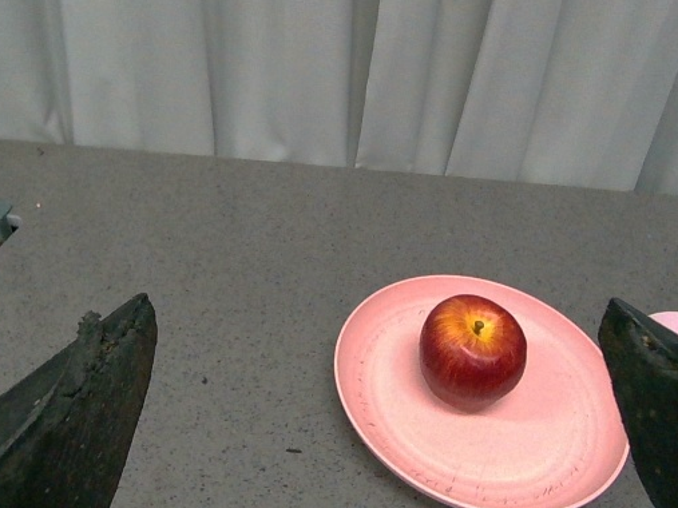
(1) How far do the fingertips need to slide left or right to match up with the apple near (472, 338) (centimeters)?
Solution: 9.7cm right
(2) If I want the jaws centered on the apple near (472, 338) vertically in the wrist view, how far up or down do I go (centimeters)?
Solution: 20.2cm down
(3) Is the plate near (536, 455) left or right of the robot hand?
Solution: Right
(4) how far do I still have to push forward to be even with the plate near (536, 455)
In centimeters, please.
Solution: 16.8cm
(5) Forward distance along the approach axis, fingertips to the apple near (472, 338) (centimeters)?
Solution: 21.0cm
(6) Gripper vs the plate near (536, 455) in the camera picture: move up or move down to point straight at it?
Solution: Down
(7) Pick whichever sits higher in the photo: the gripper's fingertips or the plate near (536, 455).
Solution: The gripper's fingertips
